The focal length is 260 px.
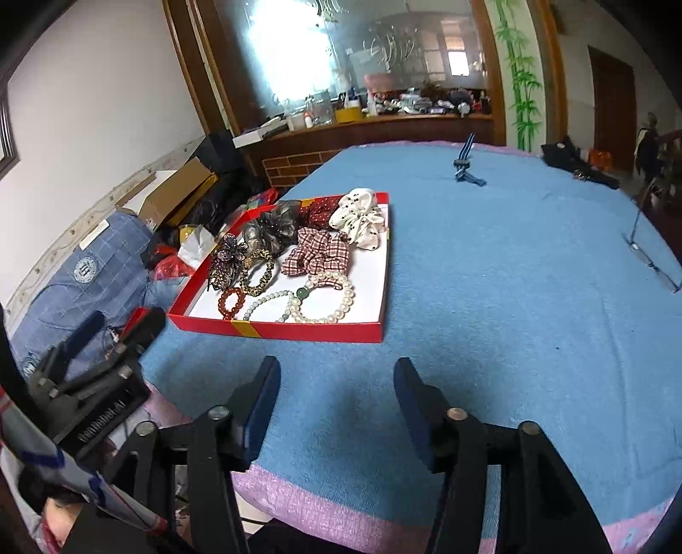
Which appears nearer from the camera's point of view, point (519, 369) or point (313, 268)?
point (519, 369)

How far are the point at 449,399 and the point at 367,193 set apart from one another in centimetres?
26.5

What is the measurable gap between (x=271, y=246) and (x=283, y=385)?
20.0 centimetres

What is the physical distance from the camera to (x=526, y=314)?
0.691ft

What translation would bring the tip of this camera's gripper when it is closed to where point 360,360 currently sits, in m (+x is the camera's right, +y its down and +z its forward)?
(0.020, 0.022, 0.097)

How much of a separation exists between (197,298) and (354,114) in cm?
88.6

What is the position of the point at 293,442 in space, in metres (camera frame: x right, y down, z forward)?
(-0.034, 0.118, 0.182)

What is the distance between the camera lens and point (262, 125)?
1.103 metres

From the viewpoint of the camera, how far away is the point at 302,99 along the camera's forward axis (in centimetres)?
104.7

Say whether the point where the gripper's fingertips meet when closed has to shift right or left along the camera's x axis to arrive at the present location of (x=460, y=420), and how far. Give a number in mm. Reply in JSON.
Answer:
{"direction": "right", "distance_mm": 39}

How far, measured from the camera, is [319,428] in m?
0.188

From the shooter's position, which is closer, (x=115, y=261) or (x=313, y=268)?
(x=313, y=268)

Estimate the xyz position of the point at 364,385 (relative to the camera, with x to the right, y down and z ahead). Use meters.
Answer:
(0.023, 0.076, 0.208)

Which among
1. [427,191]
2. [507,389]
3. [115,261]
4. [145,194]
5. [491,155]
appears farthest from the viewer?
[145,194]

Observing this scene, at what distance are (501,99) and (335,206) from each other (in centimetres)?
79.9

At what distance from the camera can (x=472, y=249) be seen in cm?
29.8

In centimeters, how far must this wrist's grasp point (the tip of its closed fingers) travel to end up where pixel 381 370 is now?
9.7

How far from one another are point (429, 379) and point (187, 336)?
0.288 m

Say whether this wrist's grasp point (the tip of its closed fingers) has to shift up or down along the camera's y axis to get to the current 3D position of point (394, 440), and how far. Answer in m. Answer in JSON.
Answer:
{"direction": "down", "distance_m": 0.071}

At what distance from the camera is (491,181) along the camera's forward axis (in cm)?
43.2

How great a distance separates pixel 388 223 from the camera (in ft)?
1.170

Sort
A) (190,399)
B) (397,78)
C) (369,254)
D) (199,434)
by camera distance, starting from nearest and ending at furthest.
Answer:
(199,434), (190,399), (369,254), (397,78)

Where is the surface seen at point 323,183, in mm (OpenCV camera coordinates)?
(-32, -262, 578)

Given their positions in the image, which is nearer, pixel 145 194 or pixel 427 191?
pixel 427 191

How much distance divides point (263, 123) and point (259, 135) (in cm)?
23.9

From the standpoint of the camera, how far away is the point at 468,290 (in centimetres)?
25.3

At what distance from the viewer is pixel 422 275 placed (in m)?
0.285
